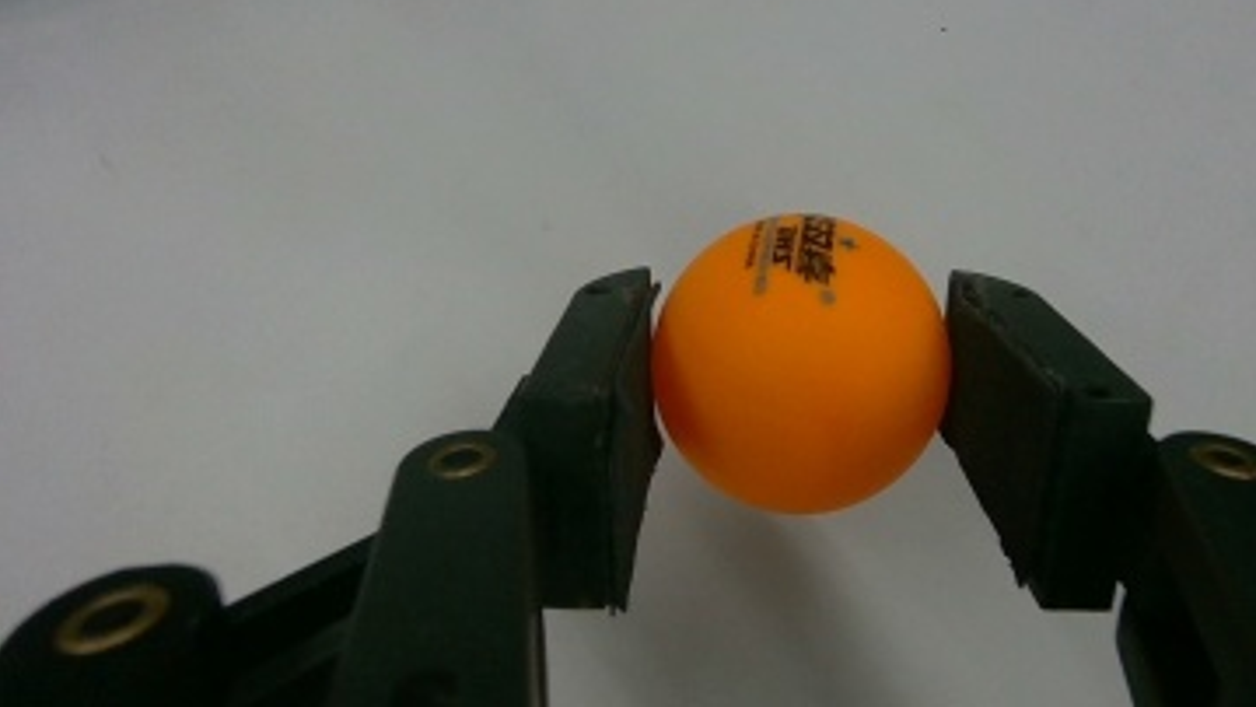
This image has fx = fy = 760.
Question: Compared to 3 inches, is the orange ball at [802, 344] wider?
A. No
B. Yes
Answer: A.

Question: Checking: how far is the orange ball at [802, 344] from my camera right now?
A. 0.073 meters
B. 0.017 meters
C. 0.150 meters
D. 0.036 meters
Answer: A.

